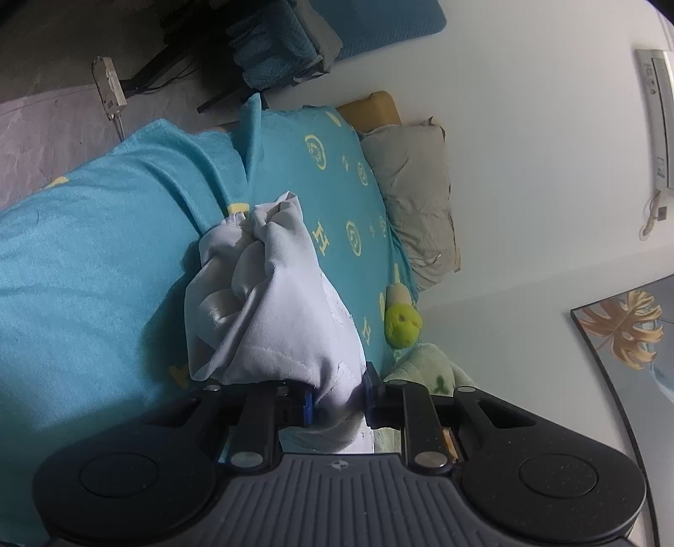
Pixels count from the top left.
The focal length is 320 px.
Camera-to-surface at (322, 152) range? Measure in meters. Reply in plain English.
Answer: The camera is 0.60 m from the surface at (322, 152).
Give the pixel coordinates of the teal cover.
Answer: (92, 268)
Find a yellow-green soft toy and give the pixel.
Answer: (404, 322)
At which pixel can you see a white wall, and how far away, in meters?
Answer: (527, 159), 1.13 m
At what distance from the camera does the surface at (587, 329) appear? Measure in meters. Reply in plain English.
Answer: Roughly 1.05 m from the viewpoint.
